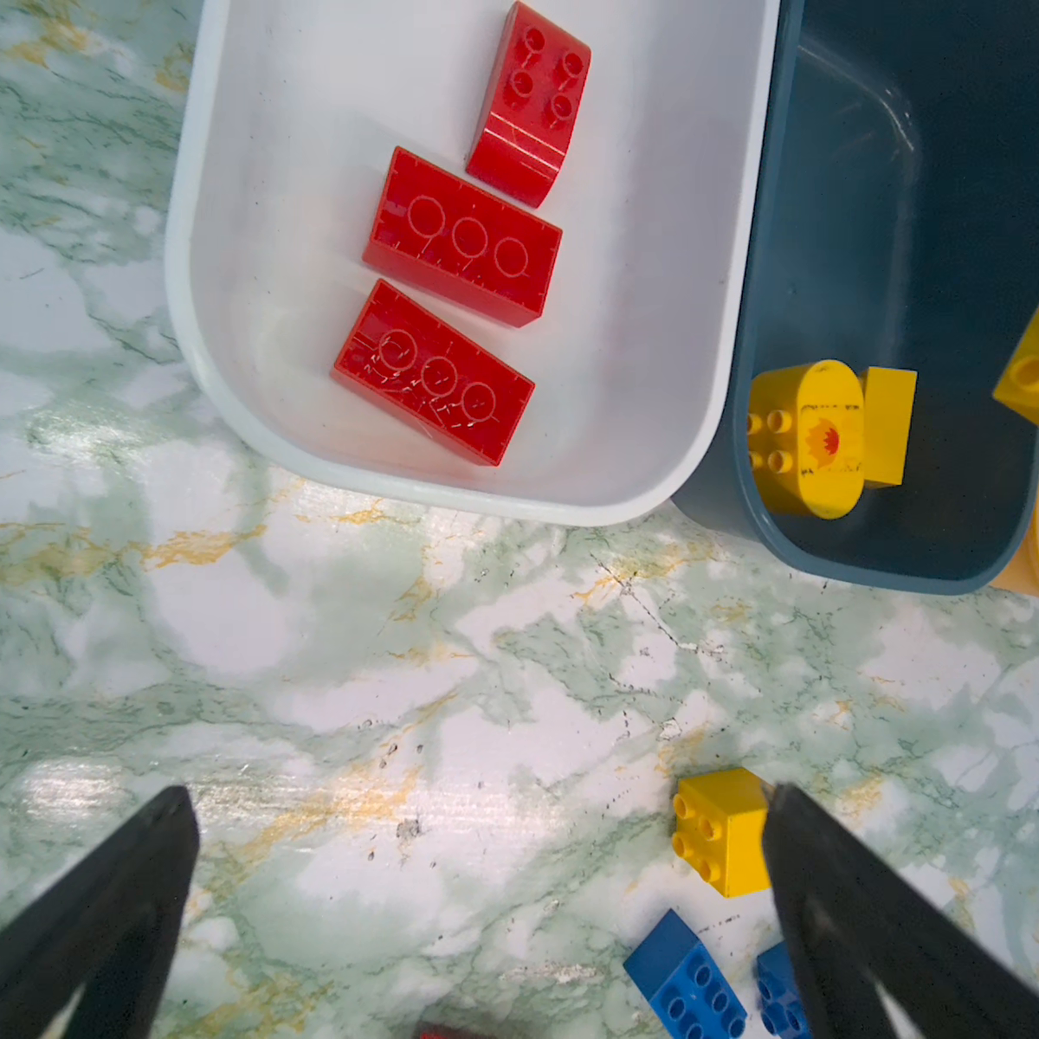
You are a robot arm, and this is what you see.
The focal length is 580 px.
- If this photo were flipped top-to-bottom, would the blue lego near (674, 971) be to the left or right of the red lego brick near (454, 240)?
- right
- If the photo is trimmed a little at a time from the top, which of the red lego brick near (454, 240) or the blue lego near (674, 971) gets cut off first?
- the red lego brick
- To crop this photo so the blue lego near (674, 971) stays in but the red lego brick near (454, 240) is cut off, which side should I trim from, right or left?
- left
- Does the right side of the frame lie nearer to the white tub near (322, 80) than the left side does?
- no
